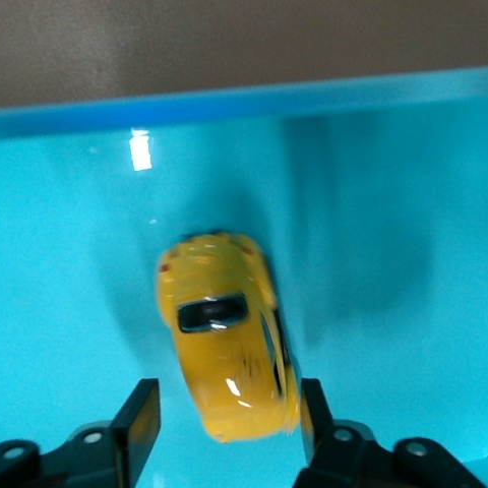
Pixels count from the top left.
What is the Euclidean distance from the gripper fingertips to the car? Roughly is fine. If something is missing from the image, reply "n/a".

3 cm.

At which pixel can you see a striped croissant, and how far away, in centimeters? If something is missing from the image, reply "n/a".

n/a

